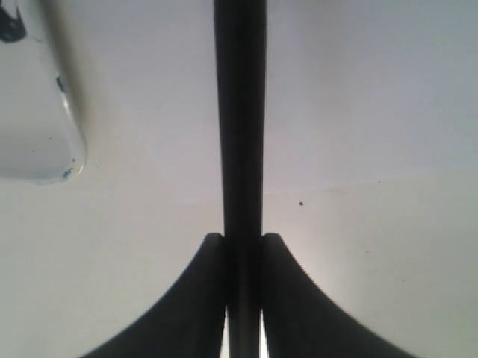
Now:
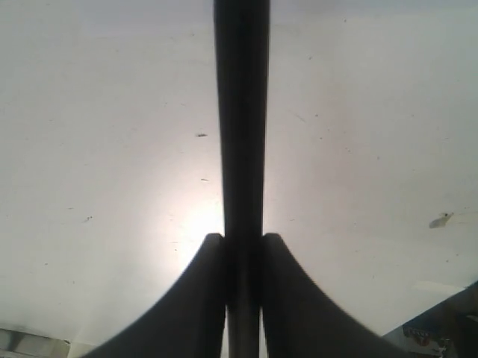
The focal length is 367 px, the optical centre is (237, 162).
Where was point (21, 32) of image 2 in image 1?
[122, 208]
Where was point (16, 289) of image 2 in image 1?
out of view
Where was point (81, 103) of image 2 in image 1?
[163, 254]
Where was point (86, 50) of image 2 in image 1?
[171, 217]
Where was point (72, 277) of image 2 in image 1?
out of view
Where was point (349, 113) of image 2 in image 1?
[399, 253]
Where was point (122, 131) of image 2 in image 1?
hidden
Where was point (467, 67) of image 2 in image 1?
out of view
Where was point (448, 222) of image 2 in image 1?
out of view
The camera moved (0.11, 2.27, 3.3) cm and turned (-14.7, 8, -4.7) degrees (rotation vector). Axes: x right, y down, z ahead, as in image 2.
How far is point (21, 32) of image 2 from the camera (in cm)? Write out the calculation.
In image 1: (122, 208)
Lens distortion: small
With the camera's turn undone = (122, 208) rotated by (14.7, -8, 4.7) degrees = (62, 101)
Parallax in y = 101 - 32 = 69 px
Pixels from centre = 101 - 162 = -61 px
Depth = (focal length × move down - pixels from centre × move ahead) / parallax = (367 × 2.27 - (-61) × 3.3) / 69 = (833.09 - (-201.3)) / 69 = 1034.39 / 69 = 15.0 cm
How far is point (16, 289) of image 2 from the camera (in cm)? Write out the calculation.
In image 1: out of view, so can't triangulate
Estimated depth ≈ 49.3 cm
